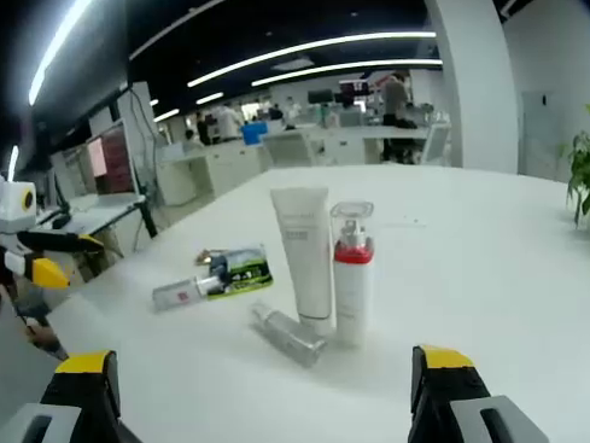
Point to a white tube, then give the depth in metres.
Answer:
(302, 257), 0.263 metres

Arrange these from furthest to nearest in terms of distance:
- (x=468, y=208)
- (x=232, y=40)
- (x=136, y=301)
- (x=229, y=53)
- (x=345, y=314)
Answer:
(x=229, y=53) → (x=232, y=40) → (x=468, y=208) → (x=136, y=301) → (x=345, y=314)

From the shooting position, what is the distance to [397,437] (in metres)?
0.159

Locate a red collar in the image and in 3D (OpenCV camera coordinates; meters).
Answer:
(354,256), at (0.056, 0.032, 0.233)

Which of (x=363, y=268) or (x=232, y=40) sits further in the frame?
(x=232, y=40)

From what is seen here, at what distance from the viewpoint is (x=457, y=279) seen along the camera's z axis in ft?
1.140

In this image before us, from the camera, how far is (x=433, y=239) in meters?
0.469

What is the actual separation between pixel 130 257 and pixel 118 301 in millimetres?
222

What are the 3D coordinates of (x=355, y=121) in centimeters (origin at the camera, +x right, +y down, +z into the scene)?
(96.2, -155.5, 369.7)

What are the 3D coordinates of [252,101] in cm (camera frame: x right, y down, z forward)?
(-94.7, -291.4, 566.9)

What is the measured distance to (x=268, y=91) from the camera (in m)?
5.688

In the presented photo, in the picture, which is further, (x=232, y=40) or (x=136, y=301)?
(x=232, y=40)

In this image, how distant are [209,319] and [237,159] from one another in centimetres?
267.2

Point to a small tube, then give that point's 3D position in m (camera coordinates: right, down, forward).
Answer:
(177, 293), at (-0.194, 0.120, 0.382)

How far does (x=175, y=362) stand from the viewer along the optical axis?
27.5 centimetres

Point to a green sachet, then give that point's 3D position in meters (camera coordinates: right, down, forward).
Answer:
[238,269], at (-0.107, 0.091, 0.469)

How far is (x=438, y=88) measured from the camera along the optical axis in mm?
4555

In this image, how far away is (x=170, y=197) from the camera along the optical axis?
3.460 metres

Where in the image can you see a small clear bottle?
[286, 333]

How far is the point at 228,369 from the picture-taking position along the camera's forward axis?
26.4cm

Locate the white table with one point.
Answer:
[509,263]

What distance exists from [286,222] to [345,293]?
0.095 metres

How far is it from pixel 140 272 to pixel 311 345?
468 mm
